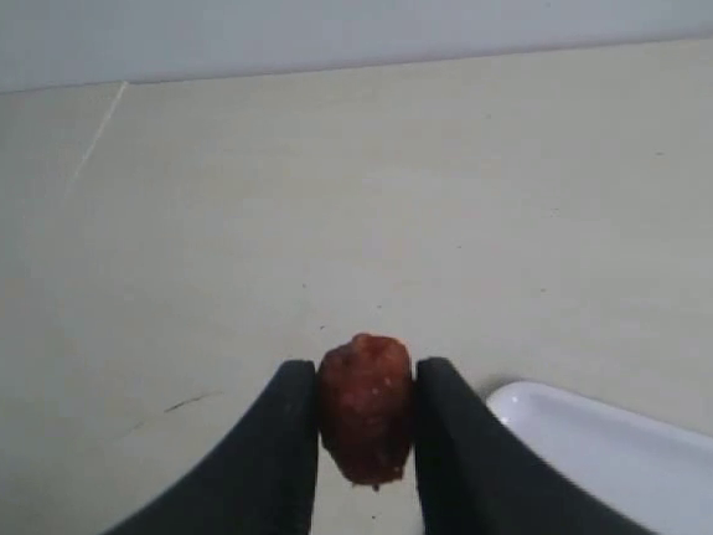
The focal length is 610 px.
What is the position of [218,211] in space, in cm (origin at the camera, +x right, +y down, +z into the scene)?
(-13.9, -5.7, 61.8)

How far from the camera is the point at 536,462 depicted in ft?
0.27

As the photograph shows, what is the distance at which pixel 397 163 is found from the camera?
0.52m

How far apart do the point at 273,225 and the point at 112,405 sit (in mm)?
225

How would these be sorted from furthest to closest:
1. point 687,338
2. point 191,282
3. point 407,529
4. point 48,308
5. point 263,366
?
point 48,308 → point 191,282 → point 263,366 → point 407,529 → point 687,338

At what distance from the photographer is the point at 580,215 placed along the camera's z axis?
407 mm

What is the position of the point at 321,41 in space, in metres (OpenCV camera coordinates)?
(-0.034, -0.218, 0.582)

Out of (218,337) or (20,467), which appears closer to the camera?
(218,337)

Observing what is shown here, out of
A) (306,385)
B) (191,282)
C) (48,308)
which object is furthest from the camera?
(48,308)

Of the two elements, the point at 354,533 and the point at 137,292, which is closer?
the point at 354,533

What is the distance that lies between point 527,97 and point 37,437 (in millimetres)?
560

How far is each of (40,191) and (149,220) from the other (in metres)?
0.27

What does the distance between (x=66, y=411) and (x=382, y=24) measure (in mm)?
477

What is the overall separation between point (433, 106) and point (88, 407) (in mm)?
430

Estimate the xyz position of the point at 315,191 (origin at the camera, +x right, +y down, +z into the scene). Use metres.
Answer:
(-0.037, -0.069, 0.555)

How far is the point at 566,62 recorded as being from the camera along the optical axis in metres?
0.47

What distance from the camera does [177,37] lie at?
2.213ft

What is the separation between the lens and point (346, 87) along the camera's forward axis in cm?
59.2

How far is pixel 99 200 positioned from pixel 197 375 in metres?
0.33

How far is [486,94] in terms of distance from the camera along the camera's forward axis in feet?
1.62

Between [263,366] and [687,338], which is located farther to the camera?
[263,366]

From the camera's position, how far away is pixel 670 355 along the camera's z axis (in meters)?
0.35

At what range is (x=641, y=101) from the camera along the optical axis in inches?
16.45
